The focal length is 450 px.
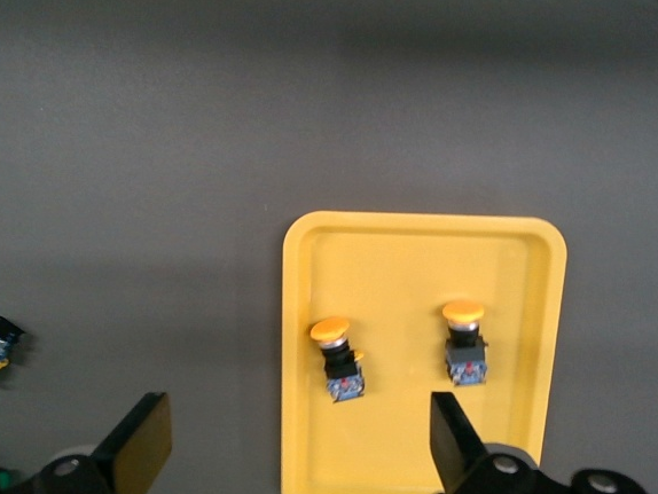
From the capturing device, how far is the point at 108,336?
1.552 feet

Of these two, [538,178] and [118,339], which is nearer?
[538,178]

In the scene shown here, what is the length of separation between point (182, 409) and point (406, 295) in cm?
27.6

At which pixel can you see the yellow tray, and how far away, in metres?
[409, 273], 0.452 metres

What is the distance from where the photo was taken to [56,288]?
0.465 meters

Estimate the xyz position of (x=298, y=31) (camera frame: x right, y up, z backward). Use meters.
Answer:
(-0.029, 0.203, -0.417)

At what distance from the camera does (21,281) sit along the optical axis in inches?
18.31

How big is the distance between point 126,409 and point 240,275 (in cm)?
20.5

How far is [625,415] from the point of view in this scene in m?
0.475

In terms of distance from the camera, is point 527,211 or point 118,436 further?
point 527,211

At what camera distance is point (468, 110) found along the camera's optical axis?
42.6cm

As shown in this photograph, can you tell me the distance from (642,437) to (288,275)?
0.420 m

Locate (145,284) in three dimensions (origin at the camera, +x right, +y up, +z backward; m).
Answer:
(-0.194, -0.040, -0.462)

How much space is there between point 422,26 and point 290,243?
0.237 metres

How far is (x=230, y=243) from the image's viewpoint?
0.453m

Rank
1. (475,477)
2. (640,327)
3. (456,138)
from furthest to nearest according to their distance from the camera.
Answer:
(640,327), (456,138), (475,477)

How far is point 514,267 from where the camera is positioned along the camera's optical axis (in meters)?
0.448

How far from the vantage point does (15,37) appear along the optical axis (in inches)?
16.68
